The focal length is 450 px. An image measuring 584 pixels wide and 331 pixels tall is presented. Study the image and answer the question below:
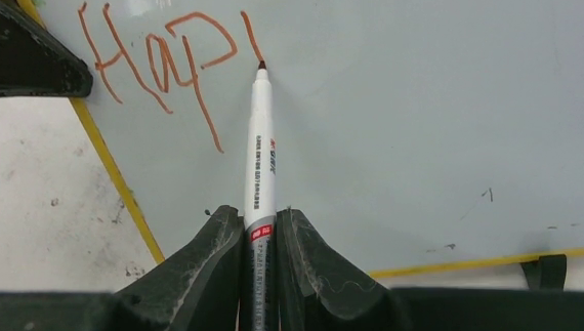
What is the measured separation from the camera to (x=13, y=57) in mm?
167

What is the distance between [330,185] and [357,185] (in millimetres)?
13

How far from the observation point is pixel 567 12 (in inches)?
6.90

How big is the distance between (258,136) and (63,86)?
9.3 centimetres

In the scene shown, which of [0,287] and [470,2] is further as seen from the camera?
[0,287]

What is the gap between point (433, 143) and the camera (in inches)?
8.31

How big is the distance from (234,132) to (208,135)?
12mm

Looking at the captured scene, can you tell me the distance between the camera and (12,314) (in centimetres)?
3.0

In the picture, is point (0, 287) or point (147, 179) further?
point (0, 287)

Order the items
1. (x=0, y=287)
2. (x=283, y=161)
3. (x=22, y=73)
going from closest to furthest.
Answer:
(x=22, y=73)
(x=283, y=161)
(x=0, y=287)

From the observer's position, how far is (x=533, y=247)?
0.26 metres

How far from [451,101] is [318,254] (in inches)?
4.99

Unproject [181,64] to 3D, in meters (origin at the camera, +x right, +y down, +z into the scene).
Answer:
(-0.046, -0.042, 0.181)

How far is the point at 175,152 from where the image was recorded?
20.8 cm

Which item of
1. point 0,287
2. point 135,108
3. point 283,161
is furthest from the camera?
point 0,287

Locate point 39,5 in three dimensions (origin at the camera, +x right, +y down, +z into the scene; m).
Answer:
(-0.099, -0.062, 0.167)

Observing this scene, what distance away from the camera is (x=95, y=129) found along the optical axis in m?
0.20

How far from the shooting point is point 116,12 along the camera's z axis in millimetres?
168

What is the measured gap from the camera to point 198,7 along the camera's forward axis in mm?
168

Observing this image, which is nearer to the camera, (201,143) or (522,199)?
(201,143)

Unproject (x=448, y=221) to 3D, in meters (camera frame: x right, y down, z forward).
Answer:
(0.083, 0.030, 0.242)

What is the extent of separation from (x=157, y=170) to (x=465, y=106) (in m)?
0.14

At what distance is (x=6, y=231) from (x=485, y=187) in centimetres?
34.8
